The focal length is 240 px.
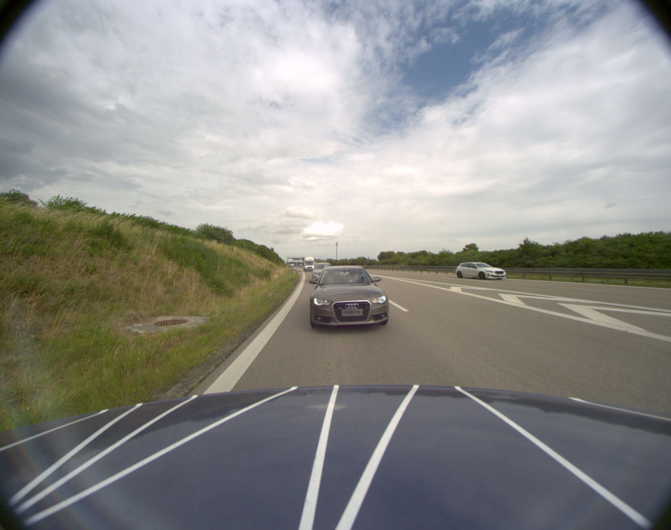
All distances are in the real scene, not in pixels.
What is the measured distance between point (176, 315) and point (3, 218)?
22.8 feet

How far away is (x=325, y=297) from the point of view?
5427 mm

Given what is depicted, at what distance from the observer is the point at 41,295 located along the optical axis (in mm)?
5825

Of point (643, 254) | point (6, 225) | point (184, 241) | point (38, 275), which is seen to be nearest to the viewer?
point (38, 275)

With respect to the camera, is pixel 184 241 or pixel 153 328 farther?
pixel 184 241

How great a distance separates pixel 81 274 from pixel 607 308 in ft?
55.0

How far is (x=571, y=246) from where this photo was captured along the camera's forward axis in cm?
3490

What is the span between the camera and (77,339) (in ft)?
16.7

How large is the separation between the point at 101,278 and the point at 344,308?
8.85 metres

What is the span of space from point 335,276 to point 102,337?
5.55 meters

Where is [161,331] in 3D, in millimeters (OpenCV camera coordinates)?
(-4706, 1703, 6314)

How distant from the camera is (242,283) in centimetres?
1757

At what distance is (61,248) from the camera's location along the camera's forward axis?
8.02m

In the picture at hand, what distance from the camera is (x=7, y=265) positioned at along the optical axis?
619 cm

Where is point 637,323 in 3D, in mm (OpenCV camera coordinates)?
(7370, 1364, 5773)

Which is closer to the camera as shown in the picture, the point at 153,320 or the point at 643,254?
the point at 153,320

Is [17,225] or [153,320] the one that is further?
[17,225]

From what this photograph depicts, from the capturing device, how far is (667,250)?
24.8 m

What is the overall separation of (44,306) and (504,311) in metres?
12.6

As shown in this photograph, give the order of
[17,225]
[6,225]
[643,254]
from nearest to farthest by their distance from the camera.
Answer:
[6,225], [17,225], [643,254]

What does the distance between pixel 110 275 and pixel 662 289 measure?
974 inches

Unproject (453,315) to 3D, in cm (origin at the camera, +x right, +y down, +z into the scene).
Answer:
(353, 144, 716)

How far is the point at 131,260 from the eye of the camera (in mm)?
10226
